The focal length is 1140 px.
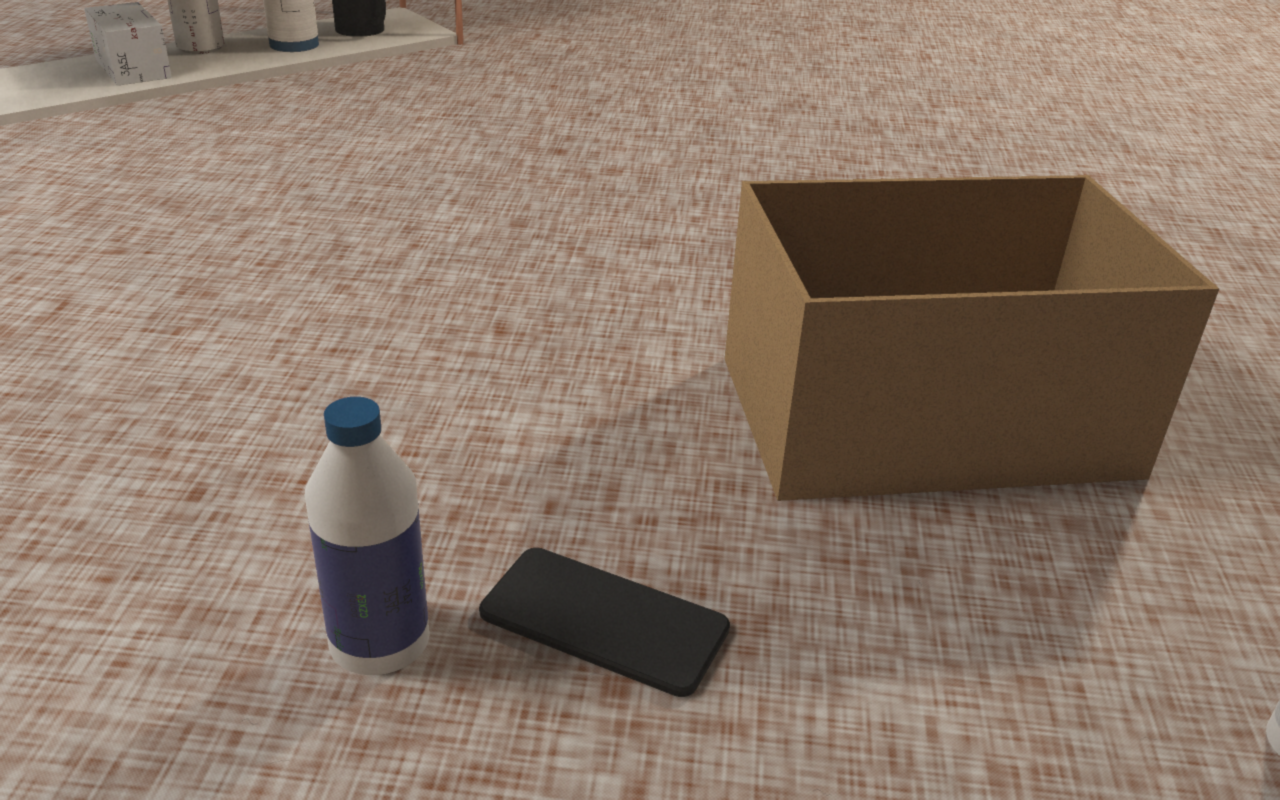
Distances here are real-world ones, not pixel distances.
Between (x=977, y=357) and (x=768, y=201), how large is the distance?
0.741ft

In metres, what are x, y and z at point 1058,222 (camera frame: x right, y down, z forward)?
(0.360, -0.153, 0.979)

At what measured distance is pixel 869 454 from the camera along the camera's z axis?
84.1 centimetres

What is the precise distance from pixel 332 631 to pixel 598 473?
0.25 meters

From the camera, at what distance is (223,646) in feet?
2.33

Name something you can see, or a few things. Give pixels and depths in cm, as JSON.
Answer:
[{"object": "phone", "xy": [607, 620], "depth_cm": 73.2}]

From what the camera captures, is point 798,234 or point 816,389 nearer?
point 816,389

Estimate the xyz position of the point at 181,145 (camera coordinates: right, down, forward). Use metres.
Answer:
(-0.551, -0.306, 1.368)

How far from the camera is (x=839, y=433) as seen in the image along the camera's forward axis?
0.82m

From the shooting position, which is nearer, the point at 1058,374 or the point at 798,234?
the point at 1058,374

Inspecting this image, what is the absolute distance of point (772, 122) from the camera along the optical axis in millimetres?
1516

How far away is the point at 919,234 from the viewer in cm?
96.7

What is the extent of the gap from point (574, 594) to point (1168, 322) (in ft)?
1.51

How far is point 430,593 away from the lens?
2.485 ft

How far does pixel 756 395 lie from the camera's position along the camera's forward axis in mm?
904

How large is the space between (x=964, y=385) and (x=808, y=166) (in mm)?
641

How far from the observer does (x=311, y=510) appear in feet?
2.09

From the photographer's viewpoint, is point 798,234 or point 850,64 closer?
point 798,234
